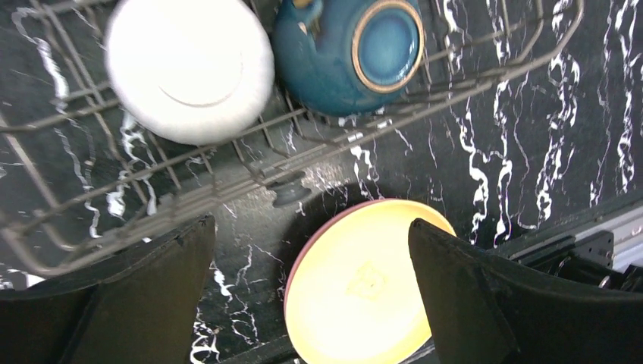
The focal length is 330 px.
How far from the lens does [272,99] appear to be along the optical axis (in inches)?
11.49

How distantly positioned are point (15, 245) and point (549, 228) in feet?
1.932

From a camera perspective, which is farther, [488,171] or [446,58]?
[488,171]

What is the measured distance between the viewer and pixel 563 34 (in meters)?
0.384

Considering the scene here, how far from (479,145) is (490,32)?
12.2 cm

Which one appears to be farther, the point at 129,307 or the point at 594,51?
the point at 594,51

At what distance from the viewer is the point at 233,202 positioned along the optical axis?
0.984ft

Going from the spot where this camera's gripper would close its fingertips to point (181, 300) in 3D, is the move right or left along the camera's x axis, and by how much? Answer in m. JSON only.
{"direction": "left", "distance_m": 0.044}

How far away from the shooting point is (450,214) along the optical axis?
385 millimetres

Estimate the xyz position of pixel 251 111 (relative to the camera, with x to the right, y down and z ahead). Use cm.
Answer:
(-4.6, -5.3, 23.6)

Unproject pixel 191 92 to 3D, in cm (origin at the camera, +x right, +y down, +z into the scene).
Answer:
(-7.6, -5.6, 19.9)

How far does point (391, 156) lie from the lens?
1.127 ft

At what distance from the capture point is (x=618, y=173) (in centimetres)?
46.9

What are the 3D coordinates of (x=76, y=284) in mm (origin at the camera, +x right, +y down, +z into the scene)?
(-53, 22, 72)

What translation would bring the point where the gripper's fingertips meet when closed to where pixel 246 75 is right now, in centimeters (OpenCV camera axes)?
(-4.3, -9.0, 6.5)

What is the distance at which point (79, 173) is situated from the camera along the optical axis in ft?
0.841

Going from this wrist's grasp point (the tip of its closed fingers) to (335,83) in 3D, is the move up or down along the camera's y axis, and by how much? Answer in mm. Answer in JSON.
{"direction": "up", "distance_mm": 89}

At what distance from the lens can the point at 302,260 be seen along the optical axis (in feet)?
0.942

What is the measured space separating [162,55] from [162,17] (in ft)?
0.075

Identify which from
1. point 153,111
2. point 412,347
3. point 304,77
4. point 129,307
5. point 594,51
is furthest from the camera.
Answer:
point 594,51

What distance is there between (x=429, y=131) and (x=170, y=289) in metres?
0.313

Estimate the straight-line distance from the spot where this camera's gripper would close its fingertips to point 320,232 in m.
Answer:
0.147

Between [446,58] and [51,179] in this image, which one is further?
[446,58]

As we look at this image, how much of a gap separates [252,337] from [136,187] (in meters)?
0.188

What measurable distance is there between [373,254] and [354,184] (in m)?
0.076

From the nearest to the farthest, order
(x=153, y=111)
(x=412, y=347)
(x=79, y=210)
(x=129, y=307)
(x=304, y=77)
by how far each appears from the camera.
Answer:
(x=129, y=307)
(x=153, y=111)
(x=304, y=77)
(x=79, y=210)
(x=412, y=347)

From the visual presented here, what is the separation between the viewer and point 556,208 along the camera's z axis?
44.2cm
